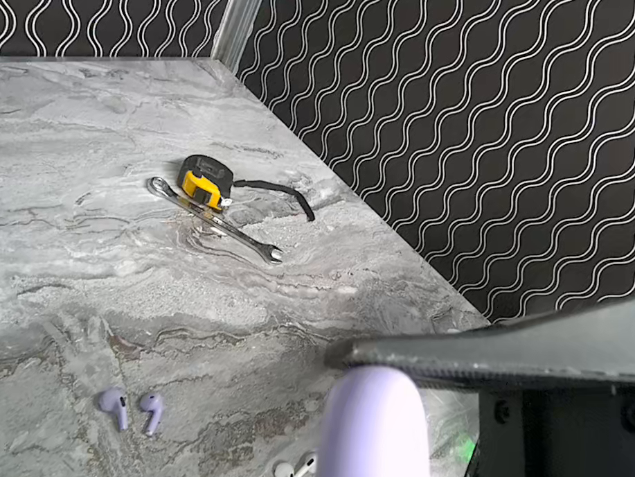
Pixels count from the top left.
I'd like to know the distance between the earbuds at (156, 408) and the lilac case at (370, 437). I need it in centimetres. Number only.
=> 36.4
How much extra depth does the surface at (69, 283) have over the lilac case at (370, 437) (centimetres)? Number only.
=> 37.6
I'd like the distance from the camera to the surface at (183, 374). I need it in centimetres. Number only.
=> 44.2
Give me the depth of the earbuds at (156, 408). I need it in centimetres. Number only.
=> 40.0
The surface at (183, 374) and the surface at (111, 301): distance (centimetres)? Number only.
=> 9.4
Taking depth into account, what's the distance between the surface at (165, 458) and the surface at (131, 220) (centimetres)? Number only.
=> 25.5
